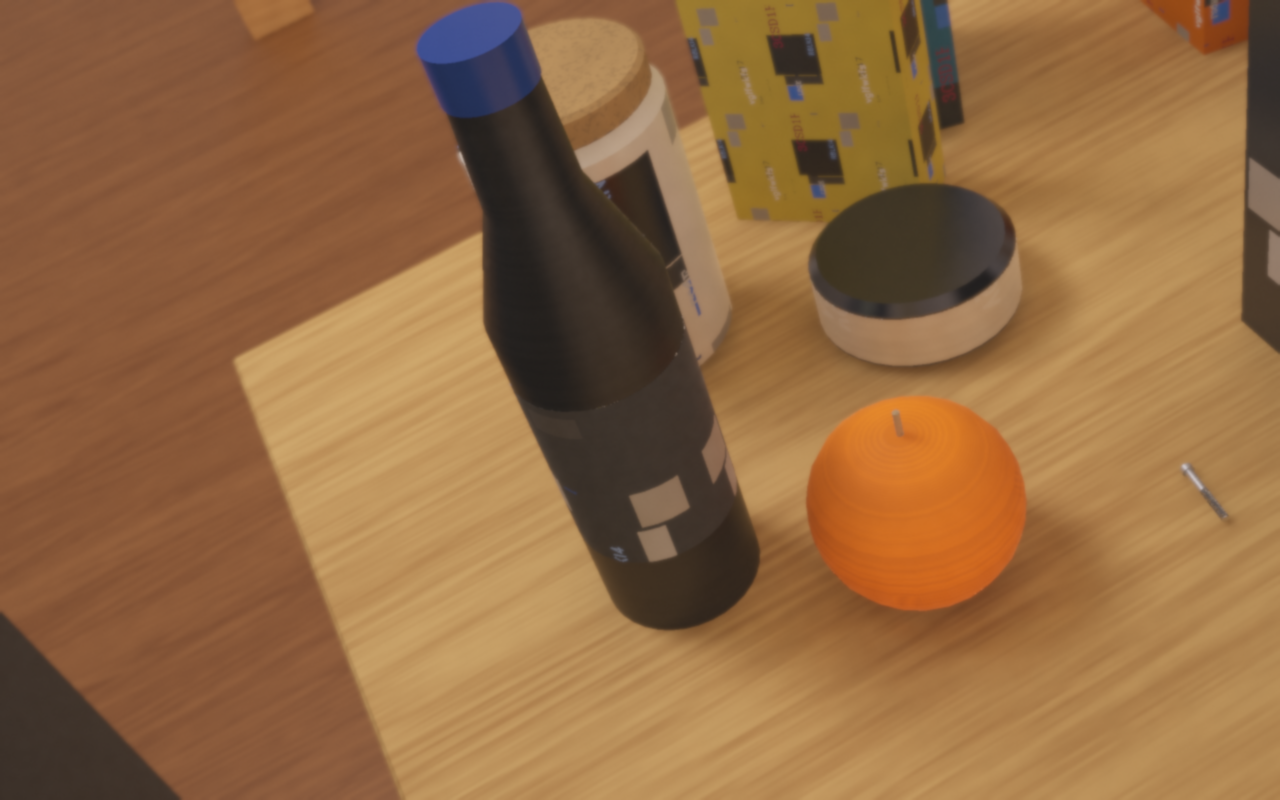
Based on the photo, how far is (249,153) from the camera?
2211 millimetres

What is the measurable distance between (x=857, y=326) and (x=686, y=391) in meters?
0.137

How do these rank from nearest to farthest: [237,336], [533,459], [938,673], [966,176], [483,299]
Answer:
[483,299] → [938,673] → [533,459] → [966,176] → [237,336]

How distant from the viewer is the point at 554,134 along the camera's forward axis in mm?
388

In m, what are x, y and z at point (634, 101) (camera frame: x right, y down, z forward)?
(-0.002, -0.112, 0.519)

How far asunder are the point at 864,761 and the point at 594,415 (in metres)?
0.142

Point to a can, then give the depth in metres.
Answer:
(916, 274), 0.553 metres

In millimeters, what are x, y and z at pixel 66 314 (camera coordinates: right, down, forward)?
(-831, -124, 2013)

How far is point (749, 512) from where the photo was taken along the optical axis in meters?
0.536

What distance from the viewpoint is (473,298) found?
684 mm

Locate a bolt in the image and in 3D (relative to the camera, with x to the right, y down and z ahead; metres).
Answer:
(1204,491), at (0.195, 0.032, 0.481)

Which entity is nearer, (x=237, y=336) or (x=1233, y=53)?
(x=1233, y=53)

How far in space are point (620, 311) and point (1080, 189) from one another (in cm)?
29.6

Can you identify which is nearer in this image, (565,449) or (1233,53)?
(565,449)

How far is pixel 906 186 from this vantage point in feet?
1.954

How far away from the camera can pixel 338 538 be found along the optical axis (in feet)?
1.930

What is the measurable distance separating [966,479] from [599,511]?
120mm

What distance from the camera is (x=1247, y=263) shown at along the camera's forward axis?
513mm

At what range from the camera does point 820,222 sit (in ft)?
2.138
